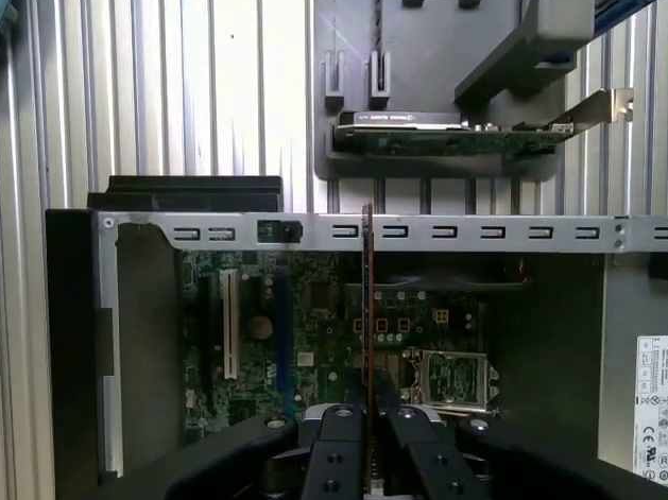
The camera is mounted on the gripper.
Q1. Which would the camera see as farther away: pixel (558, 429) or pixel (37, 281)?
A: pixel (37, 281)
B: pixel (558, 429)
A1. A: pixel (37, 281)

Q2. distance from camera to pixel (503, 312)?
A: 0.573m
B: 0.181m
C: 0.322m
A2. C: 0.322m

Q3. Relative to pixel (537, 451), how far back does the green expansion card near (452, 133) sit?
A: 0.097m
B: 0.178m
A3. B: 0.178m

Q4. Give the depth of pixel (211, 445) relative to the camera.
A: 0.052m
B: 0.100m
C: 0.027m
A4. B: 0.100m

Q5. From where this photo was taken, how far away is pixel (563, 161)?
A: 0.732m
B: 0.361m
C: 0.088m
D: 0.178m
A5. B: 0.361m

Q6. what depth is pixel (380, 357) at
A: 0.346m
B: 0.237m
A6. A: 0.346m

